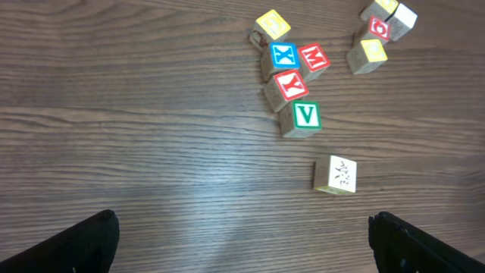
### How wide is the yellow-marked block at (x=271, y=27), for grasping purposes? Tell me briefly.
Close to 4.1 cm.

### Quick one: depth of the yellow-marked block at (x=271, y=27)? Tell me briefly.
Approximately 26.1 cm.

